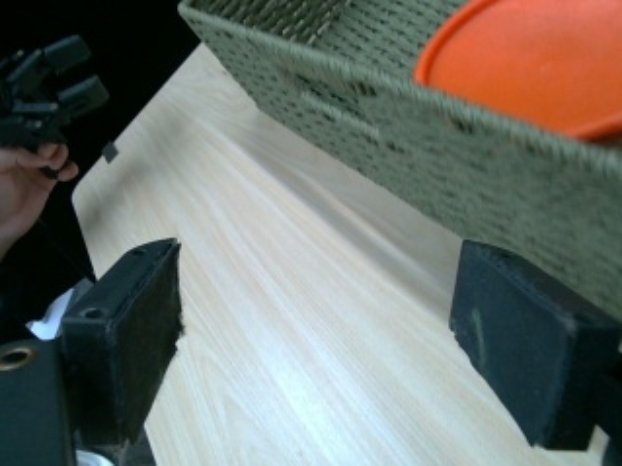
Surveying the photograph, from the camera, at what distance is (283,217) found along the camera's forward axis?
1.098ft

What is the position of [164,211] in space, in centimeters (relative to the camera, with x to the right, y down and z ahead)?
(-15.2, -2.2, 43.0)

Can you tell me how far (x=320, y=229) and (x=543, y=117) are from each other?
0.491 feet

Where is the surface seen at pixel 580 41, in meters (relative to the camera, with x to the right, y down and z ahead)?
(0.153, -0.110, 0.256)

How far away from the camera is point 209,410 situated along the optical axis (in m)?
0.28

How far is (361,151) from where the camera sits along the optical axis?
26.6cm

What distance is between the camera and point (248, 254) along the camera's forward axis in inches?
13.22

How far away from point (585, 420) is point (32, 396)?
0.08 metres

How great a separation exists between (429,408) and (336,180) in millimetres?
172

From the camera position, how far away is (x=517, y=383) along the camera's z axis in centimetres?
8.1

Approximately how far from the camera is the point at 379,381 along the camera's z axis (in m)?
0.24

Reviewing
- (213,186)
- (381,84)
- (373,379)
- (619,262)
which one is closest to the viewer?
(619,262)

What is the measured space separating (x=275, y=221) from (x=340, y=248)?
0.07 meters

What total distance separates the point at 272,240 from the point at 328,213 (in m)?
0.05

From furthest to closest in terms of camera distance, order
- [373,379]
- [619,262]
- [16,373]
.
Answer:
[373,379]
[619,262]
[16,373]

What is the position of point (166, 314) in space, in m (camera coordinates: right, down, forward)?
(-0.030, 0.017, 0.087)

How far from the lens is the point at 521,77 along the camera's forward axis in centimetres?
26.3

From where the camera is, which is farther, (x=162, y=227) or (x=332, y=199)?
(x=162, y=227)

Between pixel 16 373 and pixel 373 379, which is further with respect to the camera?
pixel 373 379

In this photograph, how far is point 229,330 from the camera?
1.011 ft

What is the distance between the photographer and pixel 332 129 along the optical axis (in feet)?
0.90

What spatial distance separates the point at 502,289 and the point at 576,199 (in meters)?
0.06
